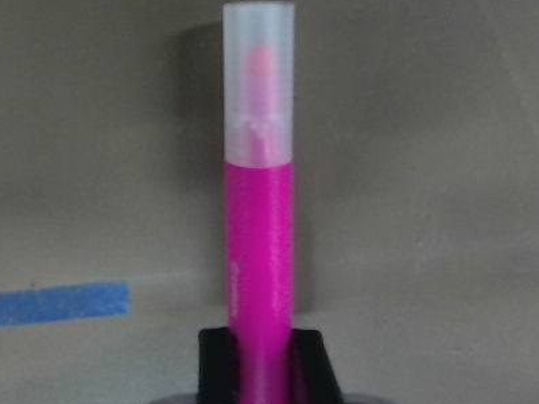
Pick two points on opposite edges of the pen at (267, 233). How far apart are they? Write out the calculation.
Real size ~ 1.5 cm
Endpoints: (227, 233), (291, 233)
Size in the image = 291 - 227 = 64 px
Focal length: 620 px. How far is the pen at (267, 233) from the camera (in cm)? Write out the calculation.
Distance = focal length * real size / size in the image = 620 * 1.5 / 64 = 14.5 cm
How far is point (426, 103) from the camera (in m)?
0.154
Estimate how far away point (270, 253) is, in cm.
14.6
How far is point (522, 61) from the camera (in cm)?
15.1
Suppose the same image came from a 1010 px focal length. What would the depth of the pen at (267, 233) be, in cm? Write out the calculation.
Distance = focal length * real size / size in the image = 1010 * 1.5 / 64 = 23.7 cm
